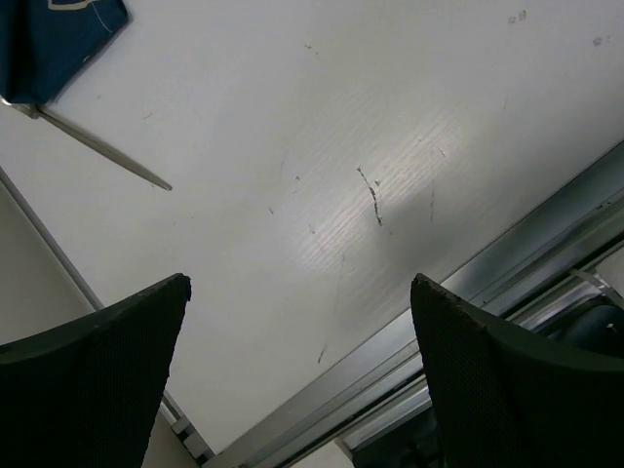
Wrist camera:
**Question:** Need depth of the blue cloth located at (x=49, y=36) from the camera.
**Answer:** It's 32.0 centimeters away.

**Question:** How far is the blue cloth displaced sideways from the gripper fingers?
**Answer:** For the blue cloth: 21.8 centimeters left.

